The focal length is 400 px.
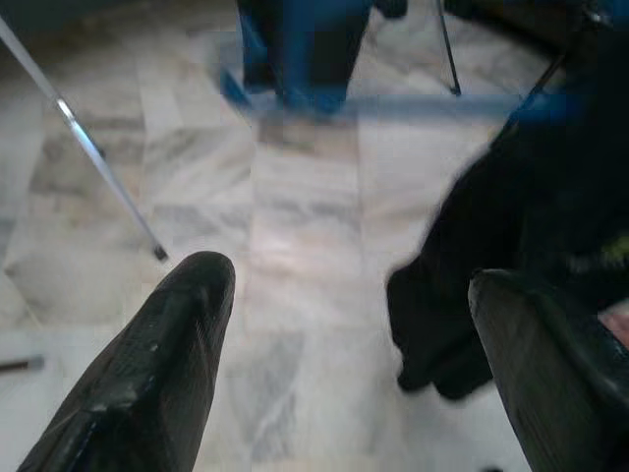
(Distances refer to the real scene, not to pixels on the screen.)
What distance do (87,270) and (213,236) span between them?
0.302 meters

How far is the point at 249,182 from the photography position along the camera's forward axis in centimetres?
111.1

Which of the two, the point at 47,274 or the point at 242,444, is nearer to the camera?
the point at 242,444

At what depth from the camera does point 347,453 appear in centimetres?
75.3

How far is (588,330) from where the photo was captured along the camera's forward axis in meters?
0.066

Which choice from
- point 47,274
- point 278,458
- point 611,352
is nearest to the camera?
point 611,352

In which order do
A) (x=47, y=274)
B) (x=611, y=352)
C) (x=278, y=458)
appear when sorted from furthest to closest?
(x=47, y=274) → (x=278, y=458) → (x=611, y=352)

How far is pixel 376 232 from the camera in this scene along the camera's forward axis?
1018 millimetres

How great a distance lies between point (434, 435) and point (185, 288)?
0.851m

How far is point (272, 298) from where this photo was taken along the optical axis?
0.912 meters

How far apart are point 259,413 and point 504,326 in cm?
79.0

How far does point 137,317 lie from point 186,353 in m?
0.011

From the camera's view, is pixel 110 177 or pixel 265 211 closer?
pixel 110 177

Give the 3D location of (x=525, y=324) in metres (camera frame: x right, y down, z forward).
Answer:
(0.040, 0.017, 0.076)

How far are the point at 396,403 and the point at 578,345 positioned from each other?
2.692 feet

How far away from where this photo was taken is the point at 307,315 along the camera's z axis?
2.932 feet

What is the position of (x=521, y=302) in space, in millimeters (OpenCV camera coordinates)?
(40, 13, 77)

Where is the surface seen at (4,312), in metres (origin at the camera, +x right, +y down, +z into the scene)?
(-0.695, 0.167, 0.882)

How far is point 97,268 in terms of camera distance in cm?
94.2

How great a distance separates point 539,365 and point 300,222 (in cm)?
96.4

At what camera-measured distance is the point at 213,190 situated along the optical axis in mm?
1094

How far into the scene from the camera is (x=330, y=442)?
0.772m
